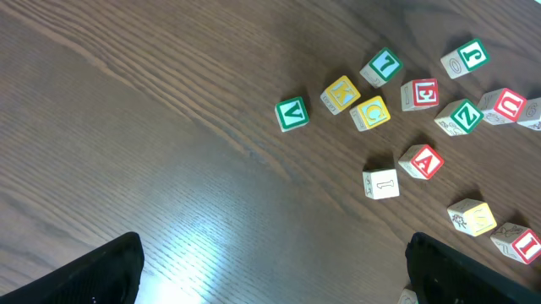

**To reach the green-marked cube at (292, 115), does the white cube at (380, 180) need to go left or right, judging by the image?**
left

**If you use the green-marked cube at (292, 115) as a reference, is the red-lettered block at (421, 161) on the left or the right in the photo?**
right

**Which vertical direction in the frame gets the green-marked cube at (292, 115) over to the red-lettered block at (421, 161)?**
down

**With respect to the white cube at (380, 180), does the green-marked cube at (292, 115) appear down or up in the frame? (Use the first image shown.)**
up

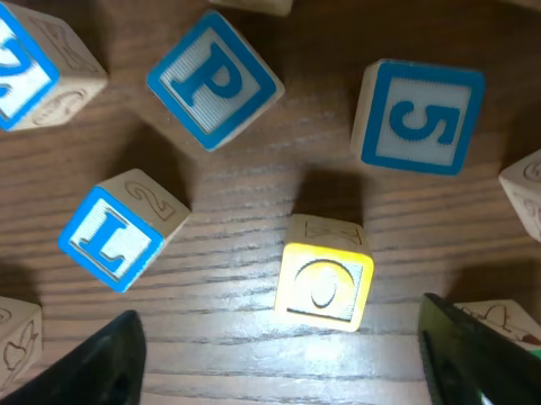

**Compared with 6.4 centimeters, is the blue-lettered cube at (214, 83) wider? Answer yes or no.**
No.

